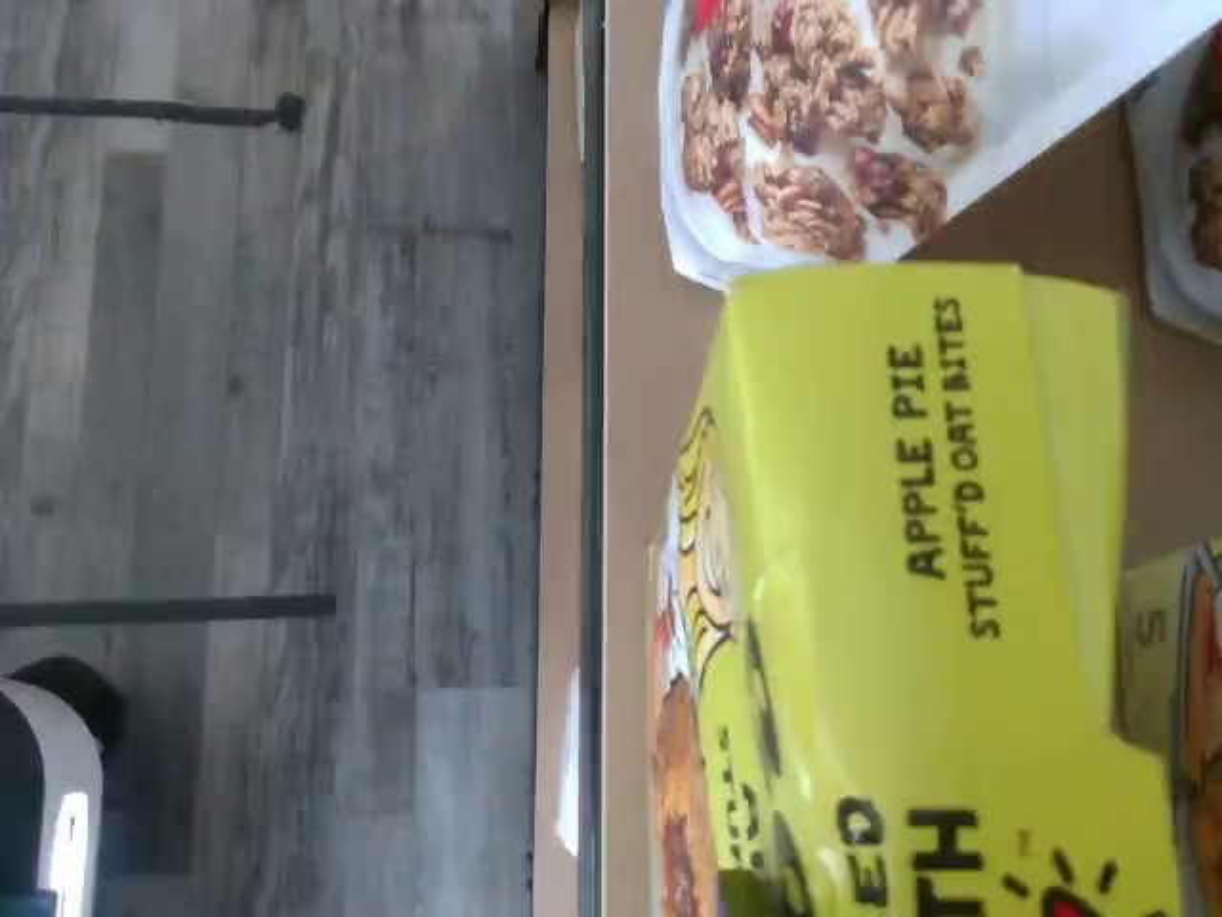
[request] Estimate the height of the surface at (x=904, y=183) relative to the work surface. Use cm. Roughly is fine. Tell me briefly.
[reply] It's 8 cm up.
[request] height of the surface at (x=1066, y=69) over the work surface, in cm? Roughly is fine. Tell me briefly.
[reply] It's 13 cm up.
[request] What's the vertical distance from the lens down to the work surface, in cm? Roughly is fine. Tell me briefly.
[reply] It's 28 cm up.
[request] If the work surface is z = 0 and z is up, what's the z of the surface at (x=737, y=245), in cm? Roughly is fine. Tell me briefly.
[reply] It's 3 cm up.
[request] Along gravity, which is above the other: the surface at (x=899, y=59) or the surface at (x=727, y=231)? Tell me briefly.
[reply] It's the surface at (x=899, y=59).
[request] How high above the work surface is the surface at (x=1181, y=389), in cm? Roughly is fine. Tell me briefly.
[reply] It's 0 cm up.
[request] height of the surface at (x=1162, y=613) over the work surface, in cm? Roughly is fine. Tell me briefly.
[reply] Its height is 2 cm.
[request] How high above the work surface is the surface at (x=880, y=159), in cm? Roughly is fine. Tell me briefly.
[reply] Its height is 9 cm.
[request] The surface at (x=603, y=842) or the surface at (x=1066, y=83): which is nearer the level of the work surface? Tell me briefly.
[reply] It's the surface at (x=603, y=842).
